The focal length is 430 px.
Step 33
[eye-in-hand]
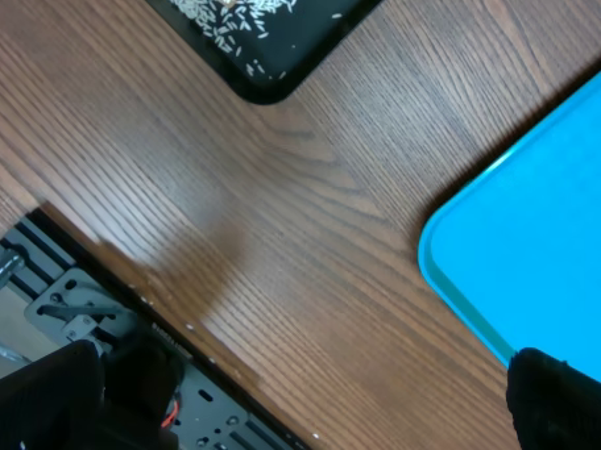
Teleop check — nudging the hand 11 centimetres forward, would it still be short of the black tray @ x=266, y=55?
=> yes
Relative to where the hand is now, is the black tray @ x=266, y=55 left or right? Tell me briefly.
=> From what I can see, left.
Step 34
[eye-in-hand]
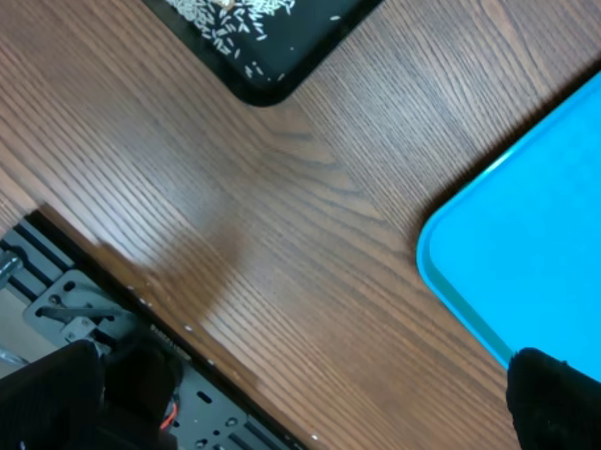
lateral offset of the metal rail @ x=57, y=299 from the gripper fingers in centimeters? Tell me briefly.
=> That's 19.8 centimetres to the left.
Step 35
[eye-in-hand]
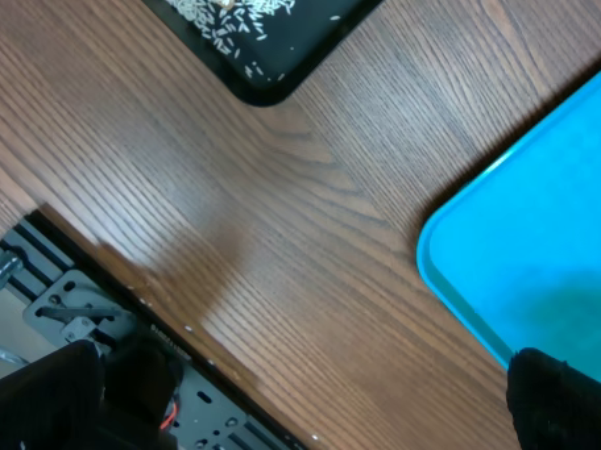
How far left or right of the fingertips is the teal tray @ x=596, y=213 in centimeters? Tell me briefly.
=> Something like 24.0 centimetres to the right.
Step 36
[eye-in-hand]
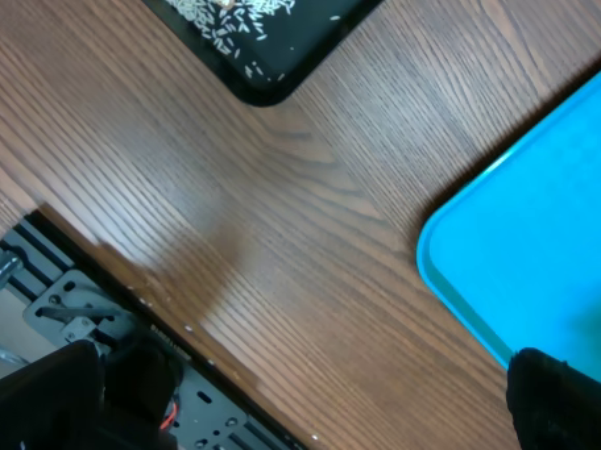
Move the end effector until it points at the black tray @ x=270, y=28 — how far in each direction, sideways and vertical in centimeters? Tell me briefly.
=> 2.6 centimetres to the left and 5.8 centimetres up, roughly.
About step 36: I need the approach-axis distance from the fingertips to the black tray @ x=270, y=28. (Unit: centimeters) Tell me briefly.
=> Looks like 25.7 centimetres.
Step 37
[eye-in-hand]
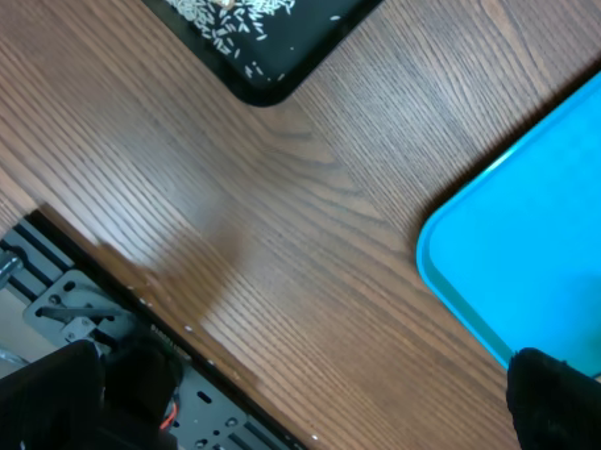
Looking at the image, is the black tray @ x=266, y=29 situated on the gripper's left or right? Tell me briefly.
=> Confirmed: left.
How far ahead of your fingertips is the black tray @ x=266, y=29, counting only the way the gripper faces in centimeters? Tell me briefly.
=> 25.7 centimetres from the fingertips.
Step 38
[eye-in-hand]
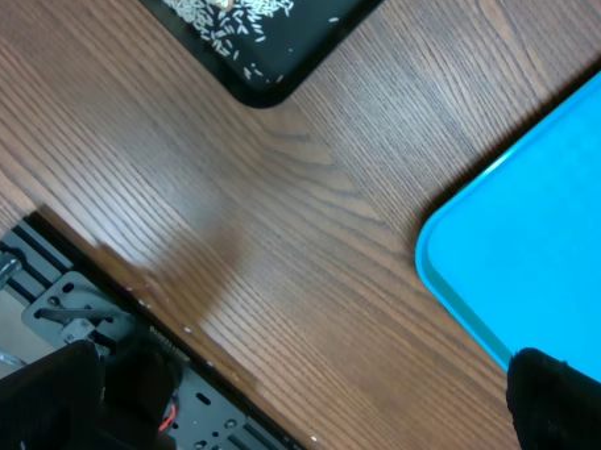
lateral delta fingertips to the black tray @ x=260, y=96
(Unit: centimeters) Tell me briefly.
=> Probably 3.6 centimetres to the left.
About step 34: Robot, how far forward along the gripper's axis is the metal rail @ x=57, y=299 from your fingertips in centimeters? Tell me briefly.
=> About 20.0 centimetres.
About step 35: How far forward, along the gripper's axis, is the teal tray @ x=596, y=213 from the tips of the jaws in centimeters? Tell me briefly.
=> 24.8 centimetres.
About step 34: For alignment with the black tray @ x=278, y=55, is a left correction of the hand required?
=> yes
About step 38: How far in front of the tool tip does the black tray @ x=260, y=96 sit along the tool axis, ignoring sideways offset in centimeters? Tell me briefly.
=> 25.3 centimetres or so.
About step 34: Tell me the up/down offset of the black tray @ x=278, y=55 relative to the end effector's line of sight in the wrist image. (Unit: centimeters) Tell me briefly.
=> You need 4.0 centimetres up.
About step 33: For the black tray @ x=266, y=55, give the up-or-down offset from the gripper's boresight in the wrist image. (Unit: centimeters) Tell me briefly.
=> 4.0 centimetres up in the wrist view.
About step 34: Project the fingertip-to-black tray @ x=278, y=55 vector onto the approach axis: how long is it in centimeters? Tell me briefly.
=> 25.5 centimetres more.
